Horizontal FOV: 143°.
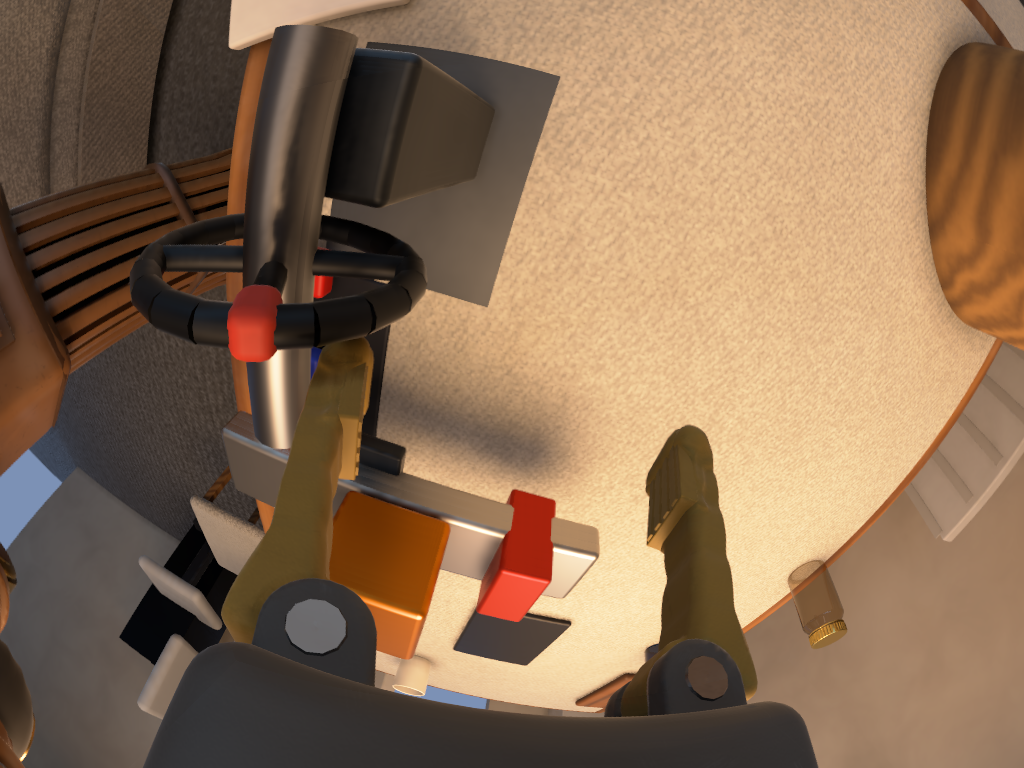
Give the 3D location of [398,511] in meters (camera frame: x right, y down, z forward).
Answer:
(-0.079, 0.089, 0.267)

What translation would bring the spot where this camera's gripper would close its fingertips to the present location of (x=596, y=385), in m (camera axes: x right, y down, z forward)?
(0.072, -0.009, 0.223)

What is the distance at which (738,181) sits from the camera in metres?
0.251

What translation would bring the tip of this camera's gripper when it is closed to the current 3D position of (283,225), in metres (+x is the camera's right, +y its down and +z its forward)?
(-0.074, -0.060, -0.028)

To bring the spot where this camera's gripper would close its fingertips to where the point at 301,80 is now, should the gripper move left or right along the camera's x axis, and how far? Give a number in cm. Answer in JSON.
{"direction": "left", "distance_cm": 6.3}

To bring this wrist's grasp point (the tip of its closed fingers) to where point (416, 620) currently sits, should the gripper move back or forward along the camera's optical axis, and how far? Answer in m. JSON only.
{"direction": "forward", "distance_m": 0.076}

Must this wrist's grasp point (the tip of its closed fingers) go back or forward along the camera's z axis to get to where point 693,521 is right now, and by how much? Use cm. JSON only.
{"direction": "back", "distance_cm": 3.9}

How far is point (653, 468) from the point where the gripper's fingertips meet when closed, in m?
0.051

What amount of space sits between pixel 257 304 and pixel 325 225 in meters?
0.095

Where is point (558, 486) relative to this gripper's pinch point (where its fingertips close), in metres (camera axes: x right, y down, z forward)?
(0.047, 0.099, 0.292)

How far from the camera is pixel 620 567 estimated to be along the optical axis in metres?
0.498

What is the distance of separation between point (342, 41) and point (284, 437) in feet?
0.492

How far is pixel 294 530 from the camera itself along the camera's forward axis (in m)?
0.062

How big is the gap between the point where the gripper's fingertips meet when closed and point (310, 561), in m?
0.088

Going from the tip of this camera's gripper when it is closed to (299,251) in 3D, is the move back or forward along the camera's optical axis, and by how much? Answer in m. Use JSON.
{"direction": "back", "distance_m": 0.019}

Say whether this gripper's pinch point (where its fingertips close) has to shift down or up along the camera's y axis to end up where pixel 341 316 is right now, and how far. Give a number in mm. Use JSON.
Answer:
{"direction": "up", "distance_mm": 28}

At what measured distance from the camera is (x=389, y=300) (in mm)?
112

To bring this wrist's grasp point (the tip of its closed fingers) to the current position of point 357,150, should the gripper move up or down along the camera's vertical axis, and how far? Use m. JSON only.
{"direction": "up", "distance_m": 0.093}

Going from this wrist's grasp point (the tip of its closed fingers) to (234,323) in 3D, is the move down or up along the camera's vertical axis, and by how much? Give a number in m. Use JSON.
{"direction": "up", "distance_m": 0.025}
